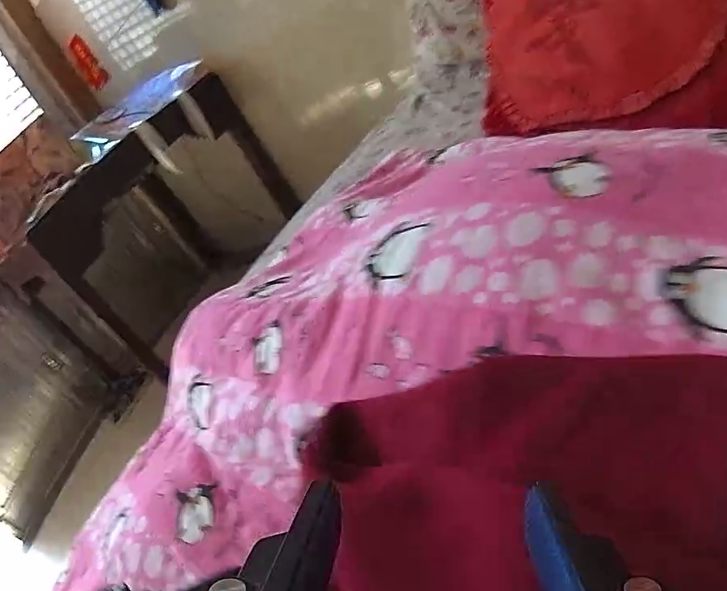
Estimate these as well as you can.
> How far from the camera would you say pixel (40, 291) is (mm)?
1806 millimetres
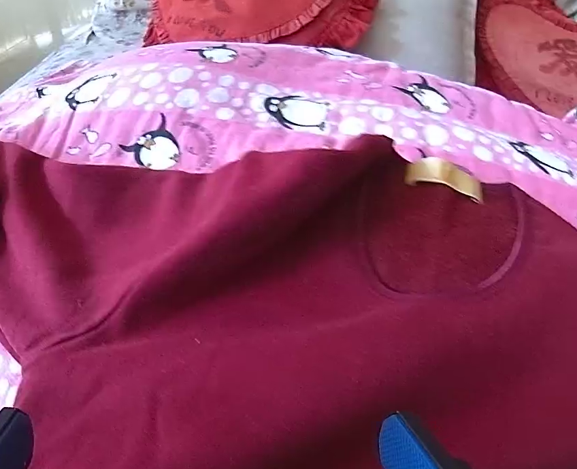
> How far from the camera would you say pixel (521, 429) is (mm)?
154 millimetres
